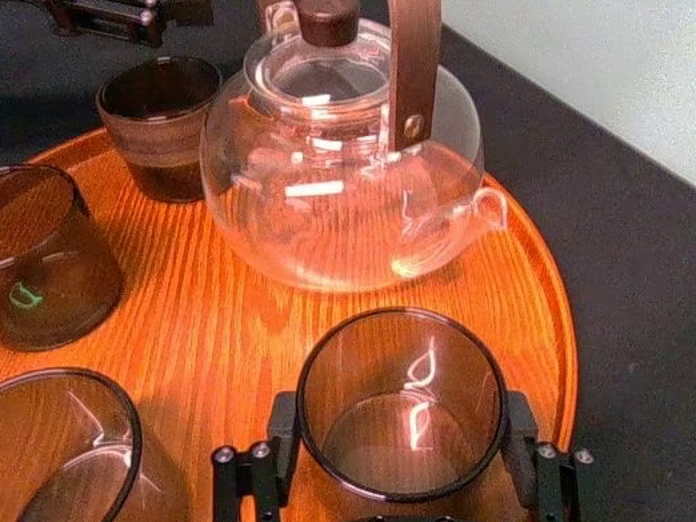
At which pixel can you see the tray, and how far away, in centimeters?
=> [220, 325], 26 centimeters
